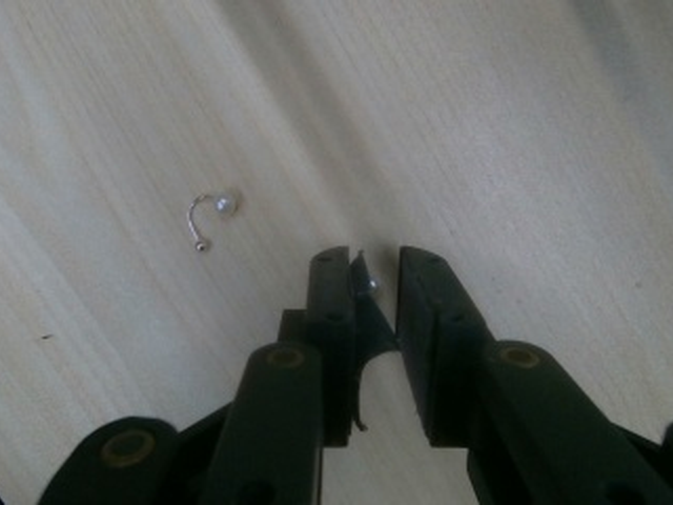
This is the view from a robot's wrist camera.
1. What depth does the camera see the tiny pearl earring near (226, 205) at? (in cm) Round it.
11 centimetres.
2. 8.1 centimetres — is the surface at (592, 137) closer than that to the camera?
No.
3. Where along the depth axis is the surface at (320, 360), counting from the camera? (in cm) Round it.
7 centimetres.
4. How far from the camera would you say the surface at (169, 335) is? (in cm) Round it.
12 centimetres.
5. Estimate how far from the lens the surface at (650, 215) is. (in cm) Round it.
11 centimetres.
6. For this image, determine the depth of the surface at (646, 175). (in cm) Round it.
11 centimetres.
